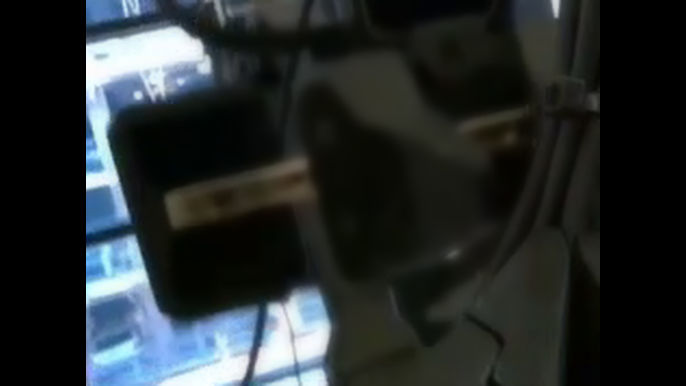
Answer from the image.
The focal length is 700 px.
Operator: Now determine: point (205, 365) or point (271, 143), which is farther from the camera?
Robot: point (205, 365)
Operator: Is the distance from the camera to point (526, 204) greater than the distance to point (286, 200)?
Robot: no
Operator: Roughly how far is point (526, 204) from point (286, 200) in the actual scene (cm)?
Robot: 10.3 cm
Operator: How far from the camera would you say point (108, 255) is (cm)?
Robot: 330.4 cm
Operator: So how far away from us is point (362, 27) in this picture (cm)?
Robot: 21.6 cm
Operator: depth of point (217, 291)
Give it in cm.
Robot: 21.3 cm
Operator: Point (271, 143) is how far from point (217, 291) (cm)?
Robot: 4.4 cm
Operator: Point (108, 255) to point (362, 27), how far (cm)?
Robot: 325.2 cm
